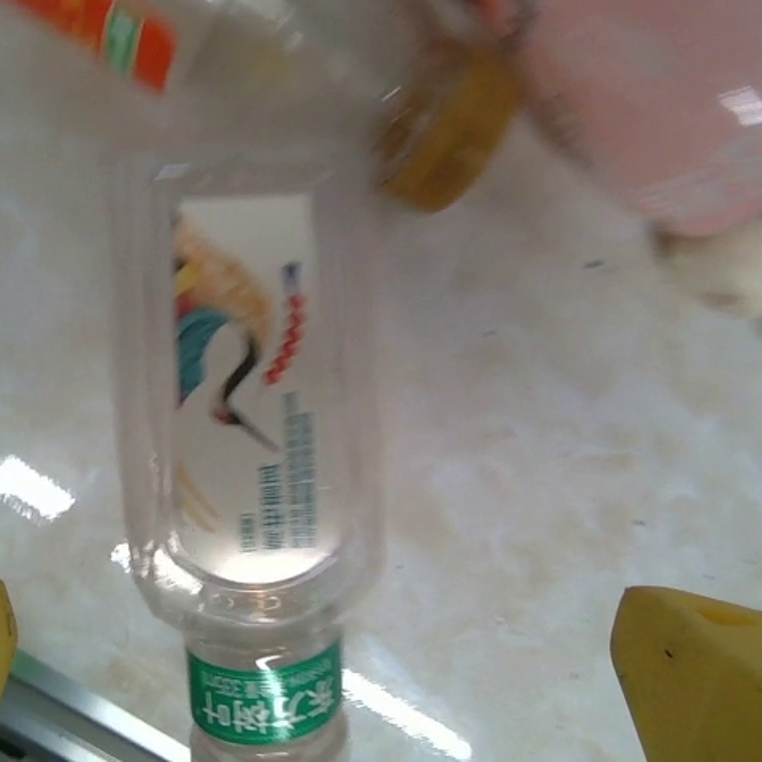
- Which side, right or left, should the arm veer to deliberately nudge the pink bottle near (x=685, y=94)?
- right
- To have a horizontal scan of the image reach the metal rail near (x=48, y=697) only after the green-capped bottle near (x=246, y=461), should it begin at the right or left edge?
- right
- When laying out callouts, which side of the pink bottle near (x=685, y=94), left or right, is nearer the gripper?
- left
- If I want to set a napkin beside the orange label near (x=113, y=35) on the side facing the green-capped bottle near (x=246, y=461), which side of the orange label near (x=113, y=35) is that in the image, right or left?
- right
- To reach the metal rail near (x=48, y=697) from the image centre, should the gripper move towards or away from the image's left edge?
- towards
